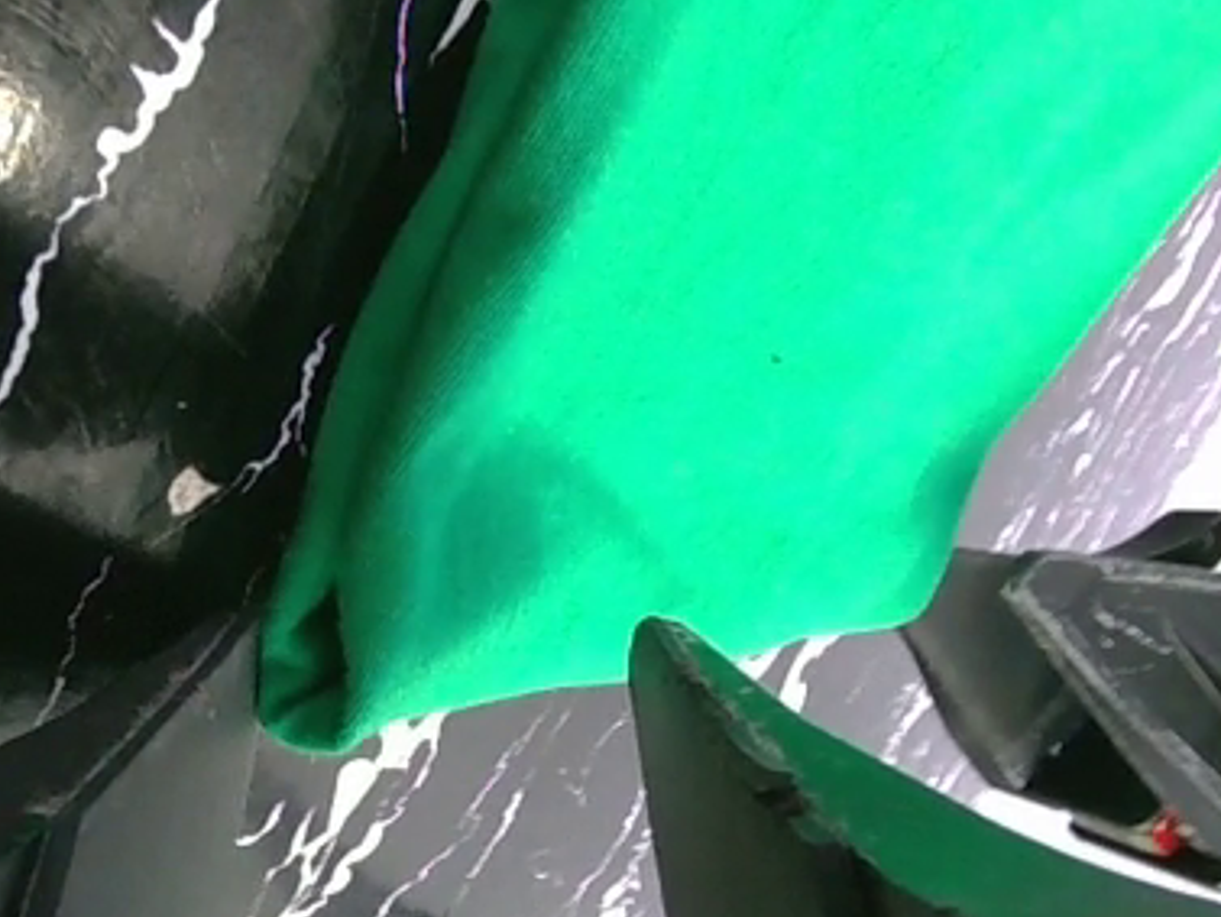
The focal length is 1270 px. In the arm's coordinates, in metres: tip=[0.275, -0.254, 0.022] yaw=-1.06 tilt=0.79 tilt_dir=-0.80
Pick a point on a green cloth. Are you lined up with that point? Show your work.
Green cloth: pixel (898, 8)
Where the gripper would land if lowered straight down: (429, 655)
Offset right in the image ≈ 0.091 m
Offset up in the image ≈ 0.054 m
Image right, in the arm's axes = (cos(yaw), sin(yaw)) = (cos(-1.06), sin(-1.06)) = (0.489, -0.872)
Image up, in the arm's axes = (-sin(yaw), cos(yaw)) = (0.872, 0.489)
Move = offset right * image right + offset up * image up = 0.091 * (0.489, -0.872) + 0.054 * (0.872, 0.489) = (0.092, -0.053) m
Target = tip + move = (0.275, -0.254) + (0.092, -0.053) = (0.367, -0.307) m
Length of the move = sqrt(0.092^2 + (-0.053)^2) = 0.106 m
Lined up (within 0.02 m)? 0.106 >= 0.02, so no
